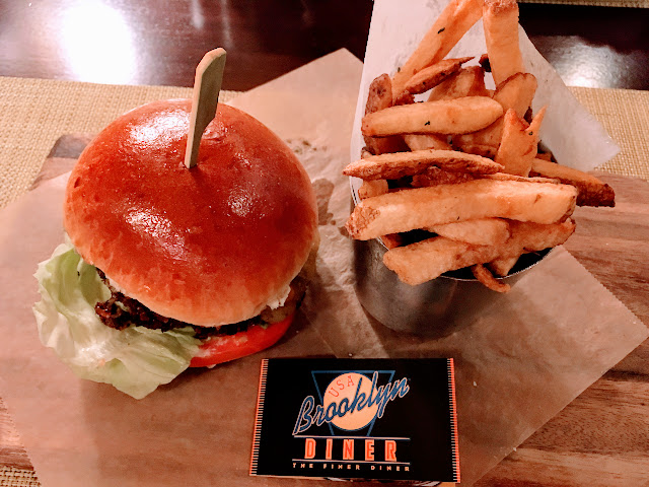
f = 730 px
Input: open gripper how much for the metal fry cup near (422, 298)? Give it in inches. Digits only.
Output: 3.0
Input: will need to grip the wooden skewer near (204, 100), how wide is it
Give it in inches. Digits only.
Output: 0.4
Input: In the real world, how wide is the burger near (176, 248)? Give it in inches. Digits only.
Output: 4.5
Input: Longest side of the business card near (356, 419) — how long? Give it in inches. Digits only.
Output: 3.5
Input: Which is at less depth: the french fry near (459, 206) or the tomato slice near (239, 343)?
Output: french fry
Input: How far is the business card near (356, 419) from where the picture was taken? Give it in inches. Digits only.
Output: 12.7
